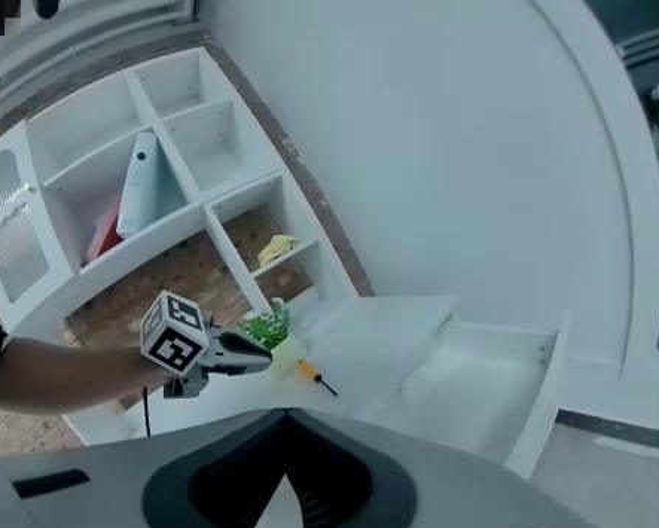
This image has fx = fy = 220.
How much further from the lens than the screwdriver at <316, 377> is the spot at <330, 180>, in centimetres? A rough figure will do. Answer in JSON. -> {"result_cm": 64}
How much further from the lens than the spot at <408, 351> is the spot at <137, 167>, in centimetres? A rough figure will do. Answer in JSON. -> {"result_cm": 9}
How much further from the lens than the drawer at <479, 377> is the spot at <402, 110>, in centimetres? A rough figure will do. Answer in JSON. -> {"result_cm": 27}
